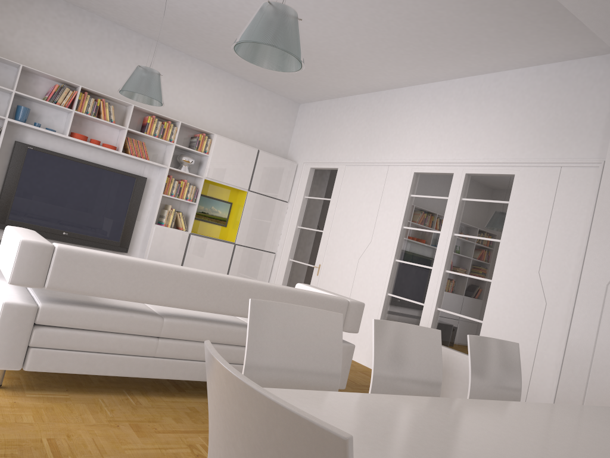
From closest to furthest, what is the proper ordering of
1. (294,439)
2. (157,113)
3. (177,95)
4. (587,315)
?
1. (294,439)
2. (587,315)
3. (157,113)
4. (177,95)

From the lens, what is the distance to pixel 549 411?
234cm

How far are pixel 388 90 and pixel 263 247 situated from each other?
301cm

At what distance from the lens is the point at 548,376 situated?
177 inches

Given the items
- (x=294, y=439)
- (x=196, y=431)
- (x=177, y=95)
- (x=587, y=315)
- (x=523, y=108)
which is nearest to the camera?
(x=294, y=439)

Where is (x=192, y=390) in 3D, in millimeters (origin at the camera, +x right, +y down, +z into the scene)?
(-804, 1227, 3763)

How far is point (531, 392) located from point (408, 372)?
267 centimetres

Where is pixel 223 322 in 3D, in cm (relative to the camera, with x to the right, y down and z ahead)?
(-58, 74, 375)

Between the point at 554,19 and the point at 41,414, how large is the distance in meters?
4.65

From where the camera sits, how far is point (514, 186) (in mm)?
5189

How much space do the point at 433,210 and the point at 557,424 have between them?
4046 millimetres

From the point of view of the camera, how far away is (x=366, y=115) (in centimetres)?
731

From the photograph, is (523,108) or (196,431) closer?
(196,431)

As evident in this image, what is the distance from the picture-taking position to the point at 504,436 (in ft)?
5.65

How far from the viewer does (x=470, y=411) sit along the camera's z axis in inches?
77.2

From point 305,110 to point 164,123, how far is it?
7.97ft

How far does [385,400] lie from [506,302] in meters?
3.56

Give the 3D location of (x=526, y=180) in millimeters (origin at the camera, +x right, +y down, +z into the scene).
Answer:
(2136, -356, 5098)

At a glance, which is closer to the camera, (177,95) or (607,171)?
(607,171)

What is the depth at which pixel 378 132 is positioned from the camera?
7.03 metres

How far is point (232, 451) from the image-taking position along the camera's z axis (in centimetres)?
96

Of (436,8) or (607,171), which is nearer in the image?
(607,171)

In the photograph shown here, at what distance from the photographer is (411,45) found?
5.54m
